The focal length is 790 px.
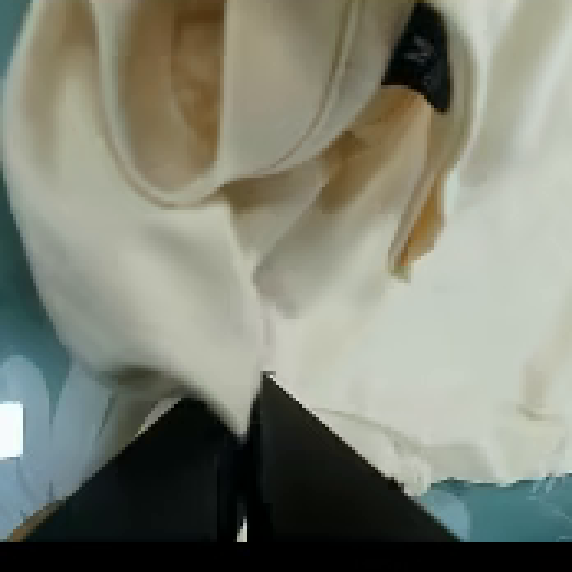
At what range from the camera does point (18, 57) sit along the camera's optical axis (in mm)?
139

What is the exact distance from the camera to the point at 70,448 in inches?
7.39

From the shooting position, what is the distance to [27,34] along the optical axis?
138 millimetres

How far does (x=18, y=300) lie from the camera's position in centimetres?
16.2

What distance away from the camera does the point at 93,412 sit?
188 millimetres

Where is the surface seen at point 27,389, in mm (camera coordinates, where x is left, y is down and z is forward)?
(57, 23, 173)

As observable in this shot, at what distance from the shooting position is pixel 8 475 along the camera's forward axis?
17.8 centimetres

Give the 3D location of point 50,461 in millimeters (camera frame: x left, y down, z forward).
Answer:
(56, 42, 185)

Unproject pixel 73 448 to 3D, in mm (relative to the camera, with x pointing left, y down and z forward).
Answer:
(51, 39, 189)

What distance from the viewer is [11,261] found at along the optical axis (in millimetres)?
158

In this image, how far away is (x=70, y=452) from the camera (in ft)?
0.62

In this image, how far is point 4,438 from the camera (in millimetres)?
172
